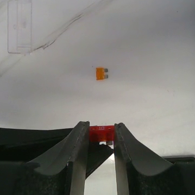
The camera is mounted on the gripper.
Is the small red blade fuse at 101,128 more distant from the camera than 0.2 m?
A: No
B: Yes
A
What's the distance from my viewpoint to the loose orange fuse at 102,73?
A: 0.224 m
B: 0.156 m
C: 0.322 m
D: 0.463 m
C
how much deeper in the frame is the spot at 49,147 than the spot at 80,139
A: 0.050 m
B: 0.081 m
A
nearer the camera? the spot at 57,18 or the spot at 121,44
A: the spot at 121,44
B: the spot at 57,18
A
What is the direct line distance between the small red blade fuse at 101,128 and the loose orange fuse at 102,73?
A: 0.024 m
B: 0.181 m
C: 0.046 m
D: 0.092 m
B
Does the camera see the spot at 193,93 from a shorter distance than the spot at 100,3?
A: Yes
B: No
A
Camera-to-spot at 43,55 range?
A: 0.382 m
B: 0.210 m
A
